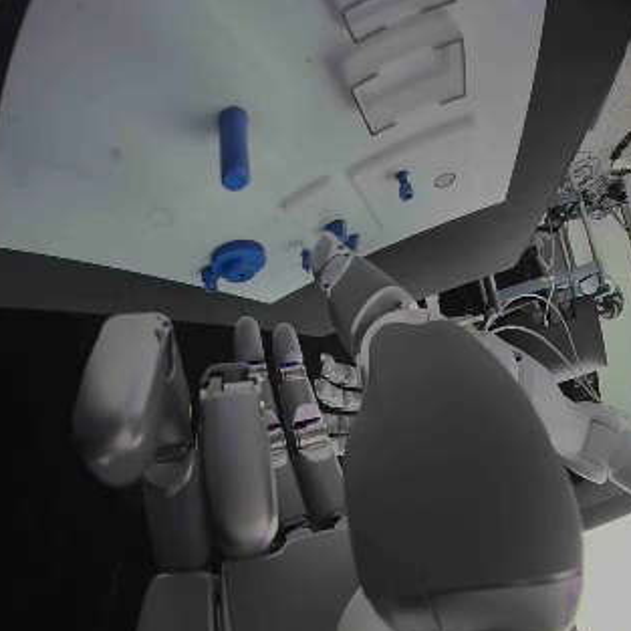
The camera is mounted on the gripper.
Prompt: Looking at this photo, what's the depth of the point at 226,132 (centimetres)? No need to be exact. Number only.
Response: 14

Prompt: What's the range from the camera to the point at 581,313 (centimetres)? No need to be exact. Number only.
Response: 106

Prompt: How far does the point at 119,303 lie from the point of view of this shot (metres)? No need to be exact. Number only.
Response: 0.31

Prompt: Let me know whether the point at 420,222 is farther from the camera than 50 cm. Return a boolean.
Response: False

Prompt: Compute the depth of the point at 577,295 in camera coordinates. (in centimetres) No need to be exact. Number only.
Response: 112

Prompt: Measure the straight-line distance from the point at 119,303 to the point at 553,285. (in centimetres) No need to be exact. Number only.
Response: 168

